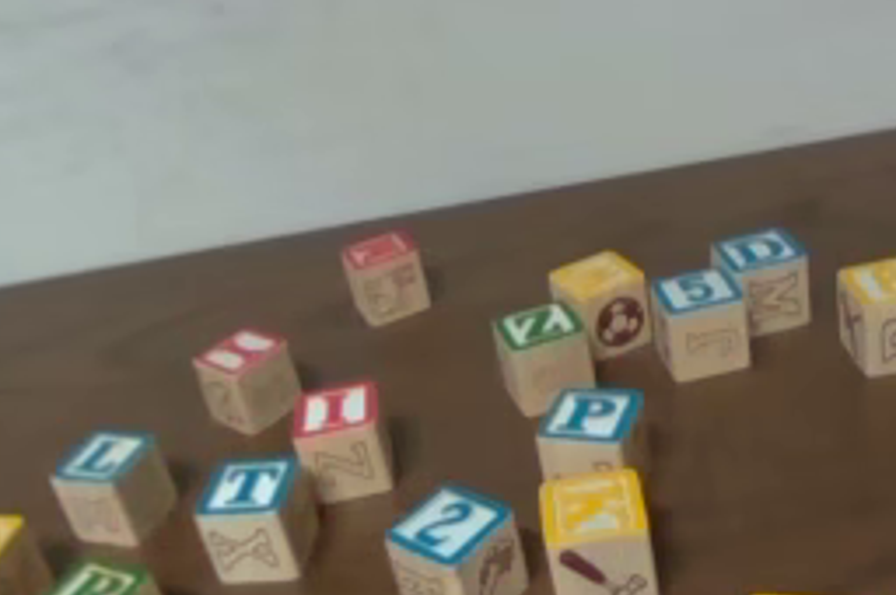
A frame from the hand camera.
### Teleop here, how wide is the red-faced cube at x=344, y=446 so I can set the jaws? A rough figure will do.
~30 mm.

